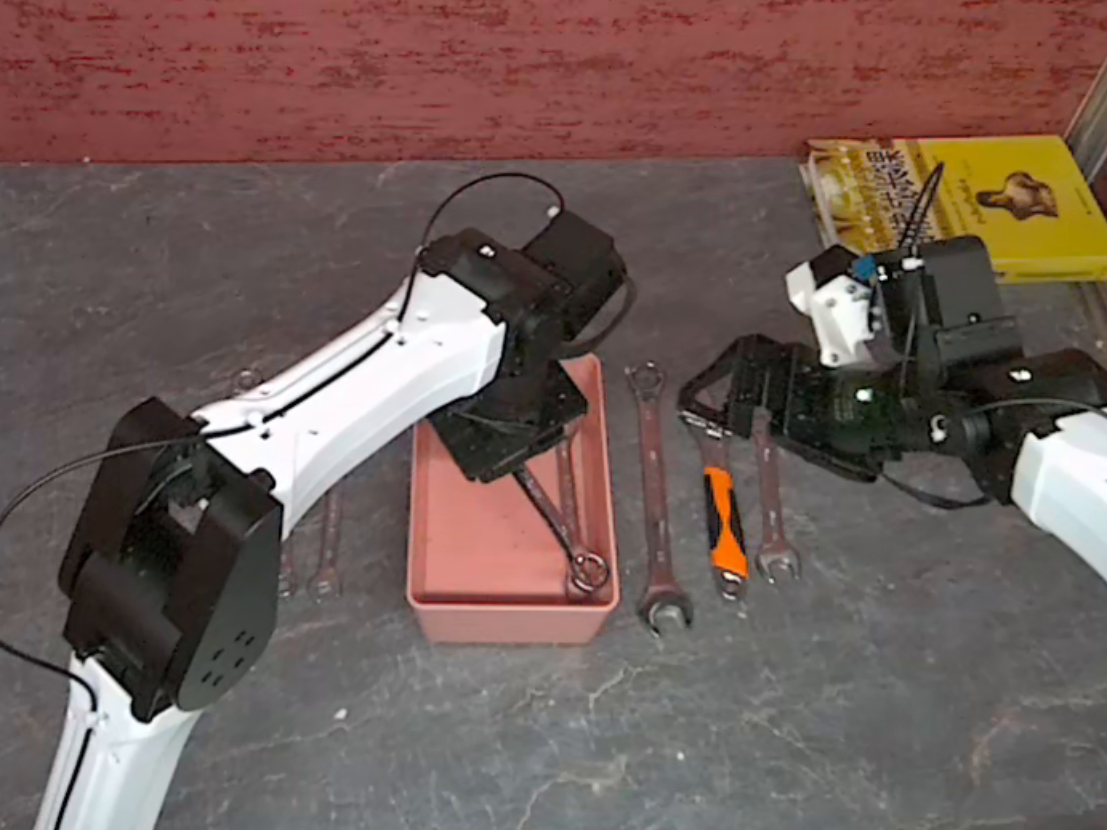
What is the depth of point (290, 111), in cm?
121.4
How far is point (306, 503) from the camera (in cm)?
56.6
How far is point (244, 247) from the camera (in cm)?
117.5
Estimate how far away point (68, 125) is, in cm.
122.7
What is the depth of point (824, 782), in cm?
84.7
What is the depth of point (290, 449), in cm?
54.8
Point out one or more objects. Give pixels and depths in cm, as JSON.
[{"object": "small wrench right of orange", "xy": [776, 566], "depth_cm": 94.6}, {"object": "orange handled adjustable wrench", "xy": [726, 532], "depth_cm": 96.0}, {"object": "long silver combination wrench", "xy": [662, 603], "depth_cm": 91.9}]
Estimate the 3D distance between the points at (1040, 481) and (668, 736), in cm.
40.1
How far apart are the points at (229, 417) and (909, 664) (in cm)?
62.6
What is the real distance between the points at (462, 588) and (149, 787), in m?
0.361
